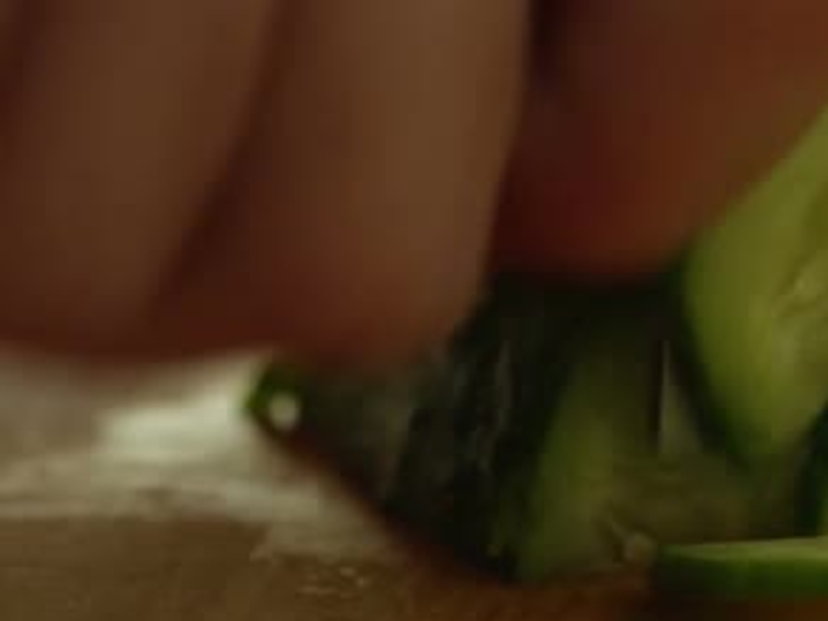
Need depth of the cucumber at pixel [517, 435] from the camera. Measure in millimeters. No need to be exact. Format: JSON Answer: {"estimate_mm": 384}
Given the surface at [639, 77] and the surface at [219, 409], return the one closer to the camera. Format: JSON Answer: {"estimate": "surface at [639, 77]"}
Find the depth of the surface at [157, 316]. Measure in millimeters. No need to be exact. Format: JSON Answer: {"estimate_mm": 319}
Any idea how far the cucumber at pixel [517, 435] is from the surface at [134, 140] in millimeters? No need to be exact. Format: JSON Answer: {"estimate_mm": 84}
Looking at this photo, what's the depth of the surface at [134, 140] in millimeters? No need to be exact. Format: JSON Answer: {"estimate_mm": 305}
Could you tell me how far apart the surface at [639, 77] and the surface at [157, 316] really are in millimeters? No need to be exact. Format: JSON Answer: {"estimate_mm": 39}
